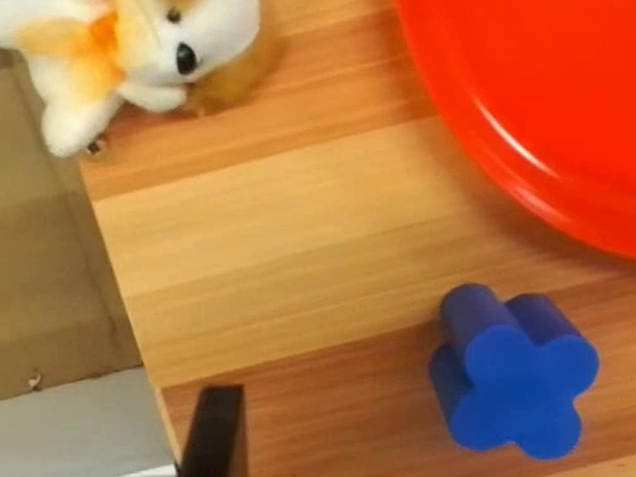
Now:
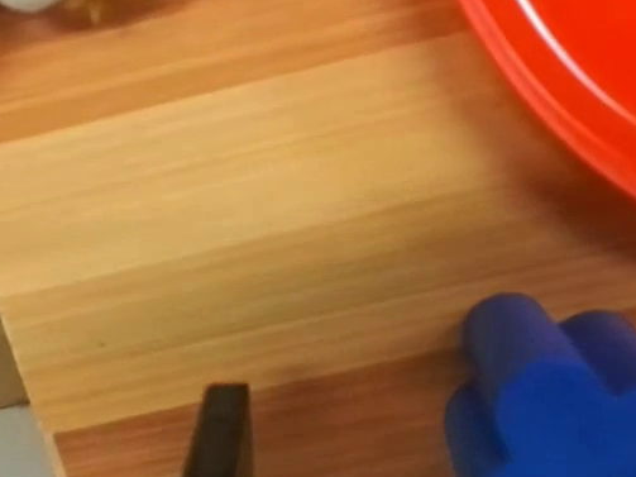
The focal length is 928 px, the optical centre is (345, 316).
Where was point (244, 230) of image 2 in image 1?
[294, 247]
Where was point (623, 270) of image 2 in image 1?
[547, 266]
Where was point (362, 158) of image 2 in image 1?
[373, 197]
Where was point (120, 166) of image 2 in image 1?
[211, 206]
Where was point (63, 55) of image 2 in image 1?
[174, 133]
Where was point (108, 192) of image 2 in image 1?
[202, 224]
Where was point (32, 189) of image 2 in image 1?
[150, 222]
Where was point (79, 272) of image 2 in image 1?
[182, 278]
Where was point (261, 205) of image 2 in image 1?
[306, 229]
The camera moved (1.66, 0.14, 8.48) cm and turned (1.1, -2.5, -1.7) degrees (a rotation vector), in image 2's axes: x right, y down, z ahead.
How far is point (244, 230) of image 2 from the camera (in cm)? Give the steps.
Same point in image 1: (294, 247)
Lens distortion: small
Without the rotation = (294, 247) rotated by (-1.1, 2.5, 1.7) degrees = (336, 264)
Parallax in x = 336 − 244 = 92 px
Pixels from centre = 336 − 345 = -9 px
Depth = (focal length × move right − pixels from centre × move ahead) / parallax = (928 × 1.66 − (-9) × 8.48) / 92 = (1540.48 − (-76.32)) / 92 = 1616.8 / 92 = 17.6 cm
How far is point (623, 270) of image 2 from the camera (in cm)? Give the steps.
Same point in image 1: (547, 266)
Lens distortion: small
Without the rotation = (547, 266) rotated by (-1.1, 2.5, 1.7) degrees = (591, 290)
Parallax in x = 591 − 623 = -32 px
Pixels from centre = 591 − 345 = 246 px
Depth = (focal length × move right − pixels from centre × move ahead) / parallax = (928 × 1.66 − 246 × 8.48) / (-32) = (1540.48 − 2086.08) / (-32) = -545.6 / (-32) = 17.1 cm
